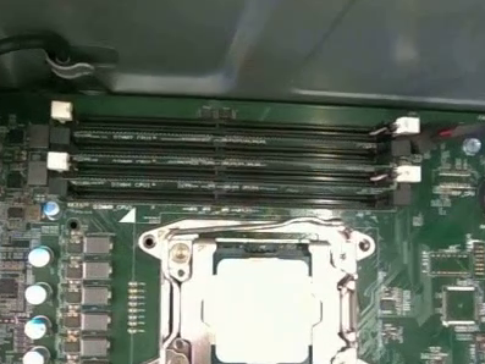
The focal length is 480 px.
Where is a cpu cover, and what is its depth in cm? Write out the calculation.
Pixel: (188, 305)
Edge pixels: (160, 311), (355, 308)
Apparent span = sqrt((355 - 160)^2 + (311 - 308)^2) = 195 px
Actual span ≈ 8.3 cm
Distance from the camera = focal length * actual span / apparent span = 480 * 8.3 / 195 = 20.4 cm
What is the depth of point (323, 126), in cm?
21.3
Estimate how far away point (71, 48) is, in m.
0.176
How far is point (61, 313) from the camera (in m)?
0.200
